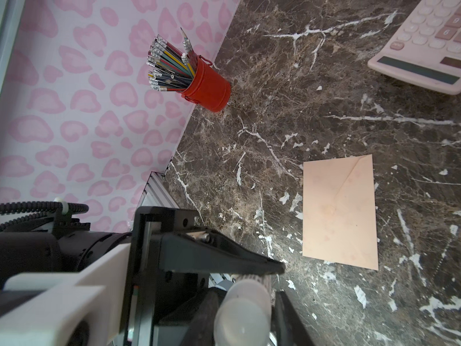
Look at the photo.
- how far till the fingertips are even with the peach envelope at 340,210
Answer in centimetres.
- 19.6 centimetres ahead.
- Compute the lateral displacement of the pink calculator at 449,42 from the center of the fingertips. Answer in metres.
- Should be 0.274 metres to the right.
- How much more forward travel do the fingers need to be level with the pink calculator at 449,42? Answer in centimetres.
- Roughly 23.8 centimetres ahead of the tips.
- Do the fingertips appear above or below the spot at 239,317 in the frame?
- In the frame, the fingertips are above the spot at 239,317.
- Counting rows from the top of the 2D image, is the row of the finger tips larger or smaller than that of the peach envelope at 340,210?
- The row number is larger for the finger tips.
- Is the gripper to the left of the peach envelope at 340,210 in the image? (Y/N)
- Y.
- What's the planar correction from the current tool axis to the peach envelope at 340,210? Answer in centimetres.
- The gripper should go 15.9 centimetres to the right and 10.6 centimetres down.
